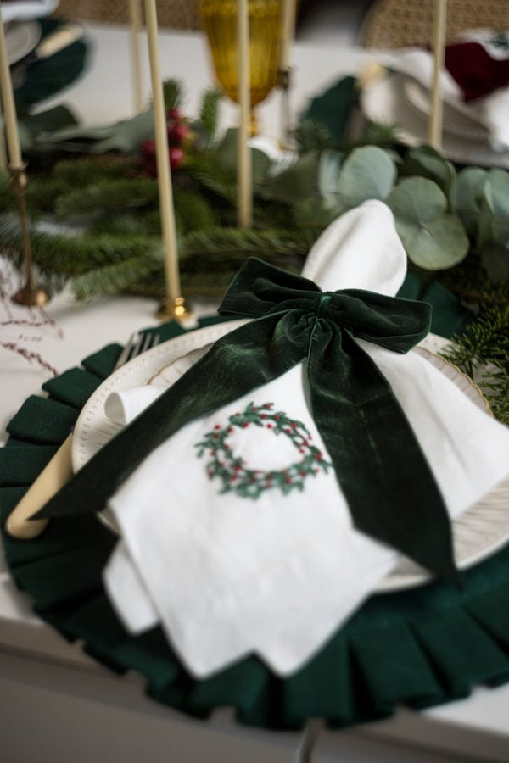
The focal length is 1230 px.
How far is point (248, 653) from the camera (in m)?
0.766
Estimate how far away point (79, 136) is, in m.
1.347
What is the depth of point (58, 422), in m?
0.968
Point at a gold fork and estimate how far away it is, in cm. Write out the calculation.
Position in the image: (61, 462)
Edges: (13, 537), (144, 335)
Span in the image = √((144 − 13)² + (537 − 335)²) = 241 px
Real span ≈ 17.1 cm
Depth = focal length × real span ÷ span in the image = 1230 × 17.1 ÷ 241 = 87.3 cm
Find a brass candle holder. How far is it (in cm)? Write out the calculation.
Position in the image: (30, 286)
Edges: (19, 164), (32, 305)
Span in the image = √((32 − 19)² + (305 − 164)²) = 142 px
Real span ≈ 13.4 cm
Depth = focal length × real span ÷ span in the image = 1230 × 13.4 ÷ 142 = 116.1 cm
